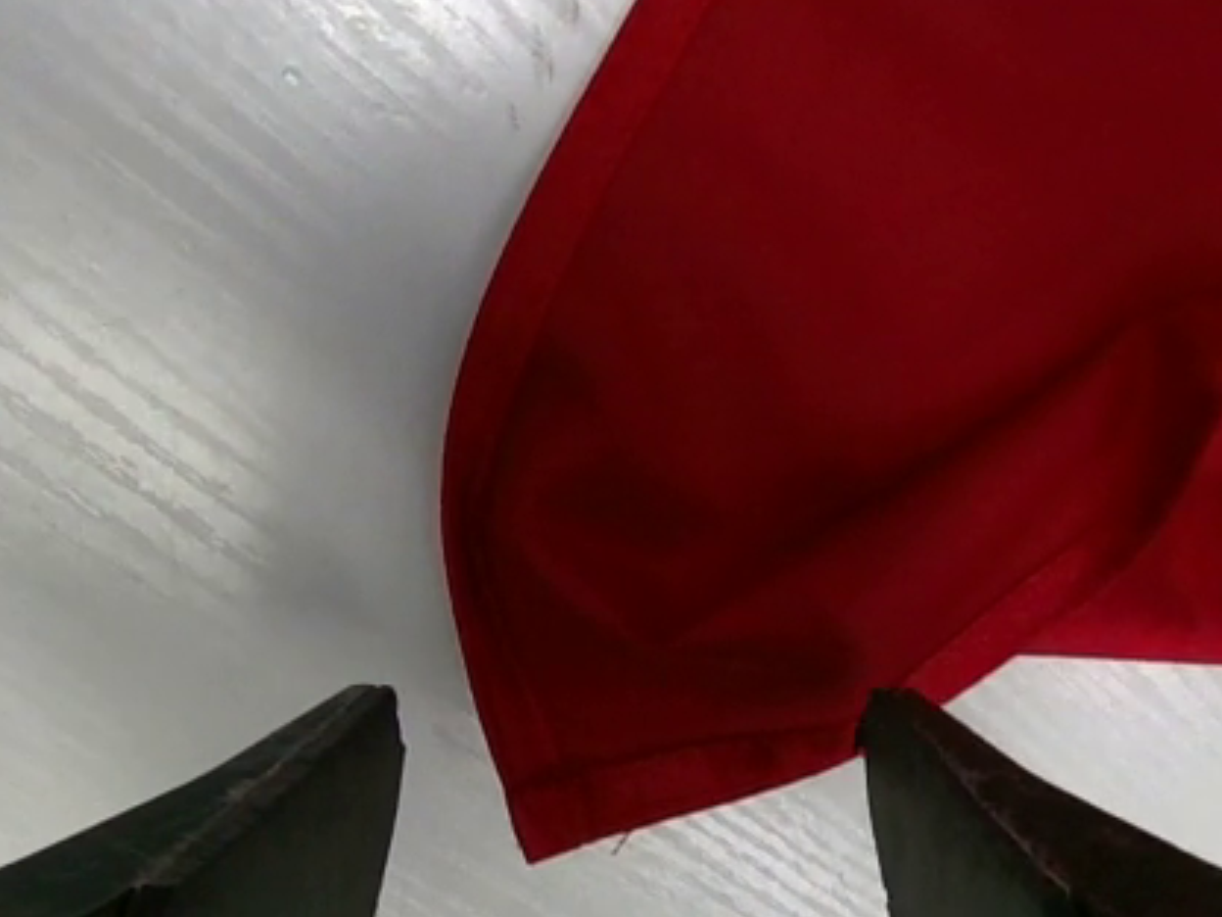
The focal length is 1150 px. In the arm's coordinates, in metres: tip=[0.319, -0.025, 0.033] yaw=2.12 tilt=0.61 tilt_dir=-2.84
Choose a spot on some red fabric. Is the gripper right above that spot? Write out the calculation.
Red fabric: pixel (1061, 260)
Going straight down, the gripper lands at: (612, 659)
Offset right in the image ≈ 0.064 m
Offset up in the image ≈ 0.056 m
Image right, in the arm's axes = (cos(yaw), sin(yaw)) = (cos(2.12), sin(2.12)) = (-0.522, 0.853)
Image up, in the arm's axes = (-sin(yaw), cos(yaw)) = (-0.853, -0.522)
Move = offset right × image right + offset up × image up = 0.064 × (-0.522, 0.853) + 0.056 × (-0.853, -0.522) = (-0.081, 0.025) m
Target = tip + move = (0.319, -0.025) + (-0.081, 0.025) = (0.238, 0.000) m
Length of the move = √((-0.081)² + 0.025²) = 0.085 m
Lined up (within 0.02 m)? 0.085 ≥ 0.02, so no
